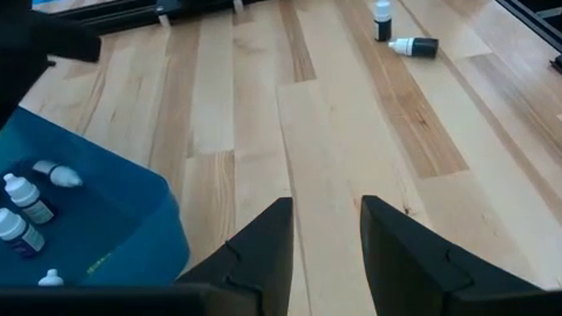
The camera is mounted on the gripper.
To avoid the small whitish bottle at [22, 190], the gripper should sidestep right.
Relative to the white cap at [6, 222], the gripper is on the right.
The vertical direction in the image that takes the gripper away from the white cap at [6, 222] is up.
